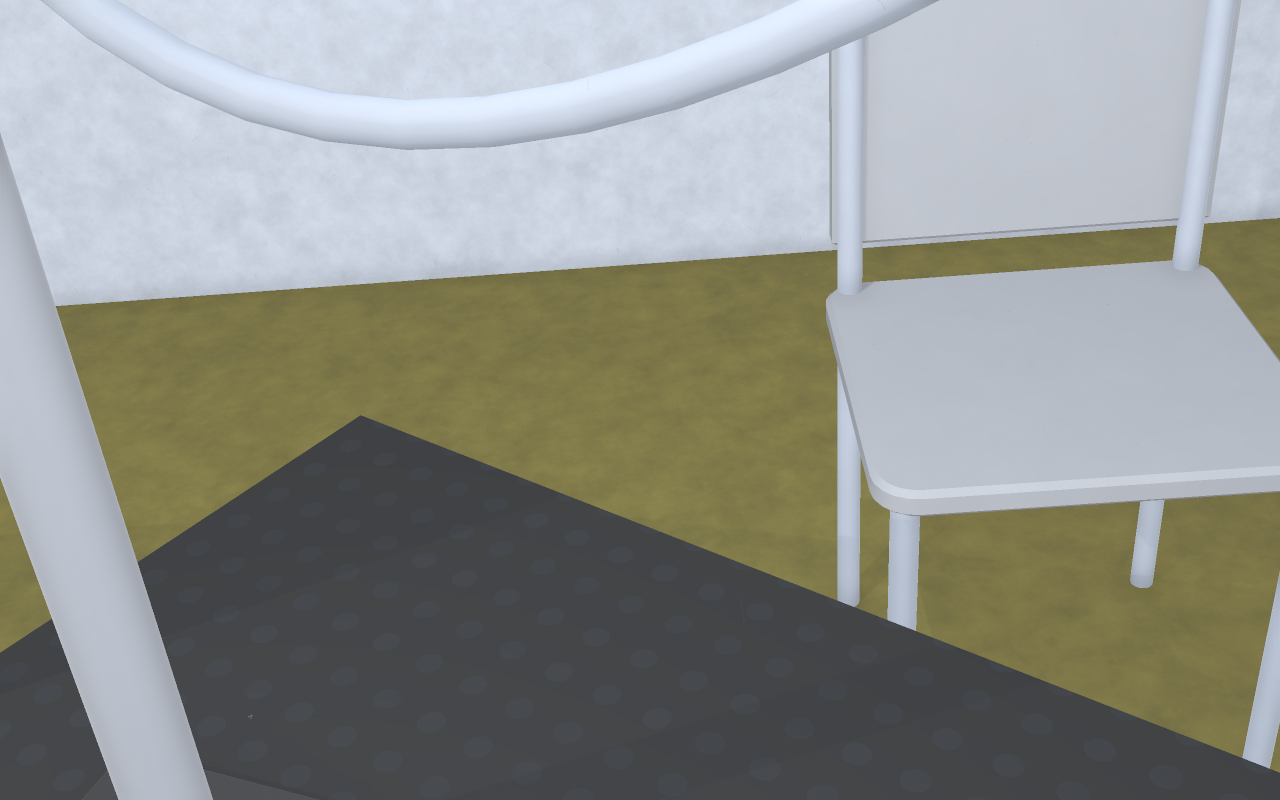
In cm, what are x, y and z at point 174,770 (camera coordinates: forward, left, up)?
(46.9, 14.7, -11.7)

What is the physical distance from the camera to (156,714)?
456mm

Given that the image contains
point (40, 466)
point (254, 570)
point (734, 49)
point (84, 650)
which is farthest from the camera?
point (254, 570)

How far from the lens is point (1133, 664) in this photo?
1805mm

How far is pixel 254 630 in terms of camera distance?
640mm

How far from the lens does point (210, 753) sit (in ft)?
1.900

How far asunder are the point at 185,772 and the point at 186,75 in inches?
9.70

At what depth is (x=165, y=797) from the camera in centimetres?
47.1

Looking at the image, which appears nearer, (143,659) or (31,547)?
(31,547)

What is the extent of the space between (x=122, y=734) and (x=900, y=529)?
101.8cm

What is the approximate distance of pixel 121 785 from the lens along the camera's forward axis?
468 millimetres

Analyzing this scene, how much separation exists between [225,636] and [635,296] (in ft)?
6.830

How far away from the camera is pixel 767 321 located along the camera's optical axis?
101.61 inches

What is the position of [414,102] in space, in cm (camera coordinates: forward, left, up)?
(30.9, 4.7, 6.2)

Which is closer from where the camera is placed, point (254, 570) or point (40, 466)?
point (40, 466)

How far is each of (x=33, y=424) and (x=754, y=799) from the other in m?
0.285

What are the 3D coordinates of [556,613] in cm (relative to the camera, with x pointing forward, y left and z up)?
(63.5, 3.6, -9.1)

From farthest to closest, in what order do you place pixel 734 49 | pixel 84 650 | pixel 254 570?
pixel 254 570
pixel 84 650
pixel 734 49

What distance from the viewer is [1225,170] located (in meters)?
2.720

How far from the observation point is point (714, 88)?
27.9 cm

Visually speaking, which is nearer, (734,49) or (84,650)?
(734,49)

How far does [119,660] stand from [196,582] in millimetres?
236

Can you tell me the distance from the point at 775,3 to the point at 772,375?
646mm
